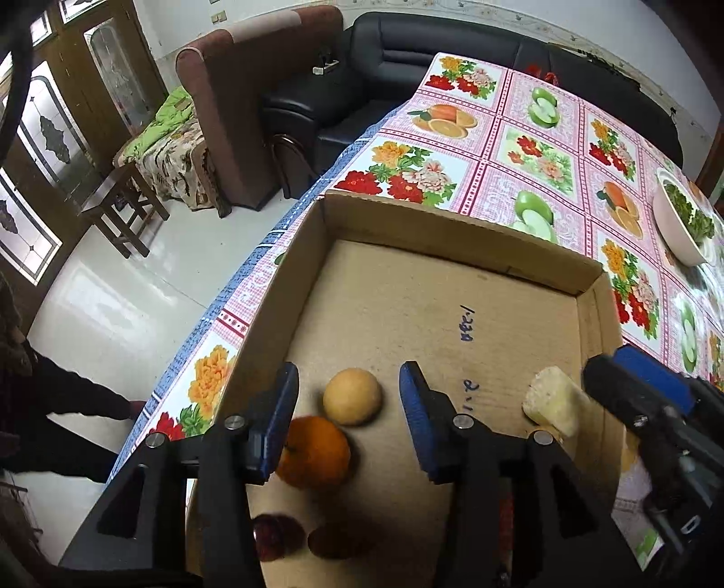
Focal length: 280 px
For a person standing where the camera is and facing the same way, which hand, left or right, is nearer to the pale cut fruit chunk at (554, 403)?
right
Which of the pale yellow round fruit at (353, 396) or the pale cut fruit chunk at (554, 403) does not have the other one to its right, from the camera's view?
the pale cut fruit chunk
